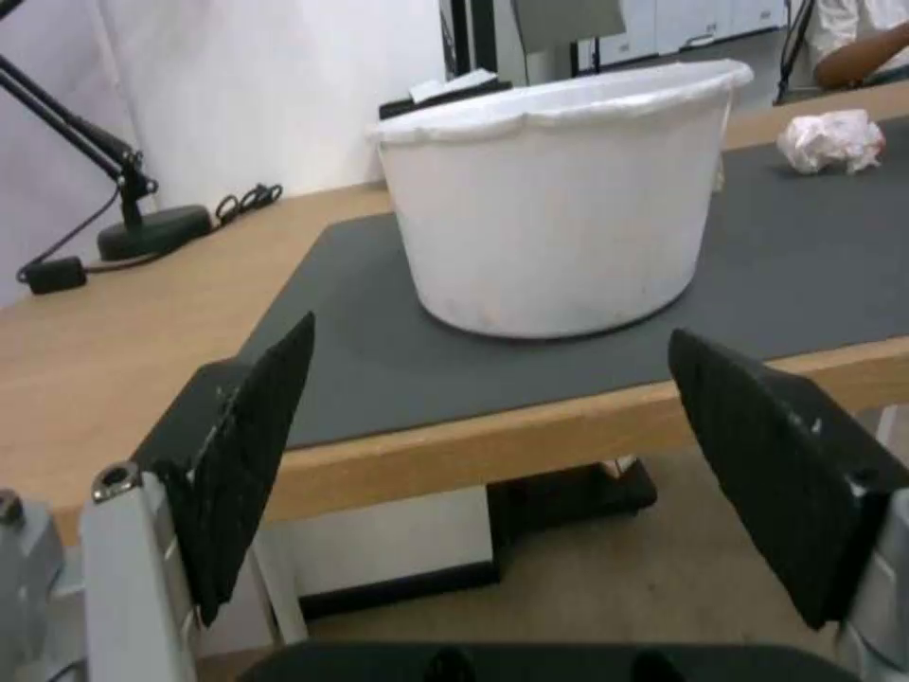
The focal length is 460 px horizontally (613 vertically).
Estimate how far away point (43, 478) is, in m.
0.245
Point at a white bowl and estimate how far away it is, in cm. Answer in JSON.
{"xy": [554, 193], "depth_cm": 22.0}
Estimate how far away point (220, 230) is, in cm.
68.5
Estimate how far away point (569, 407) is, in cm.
22.6
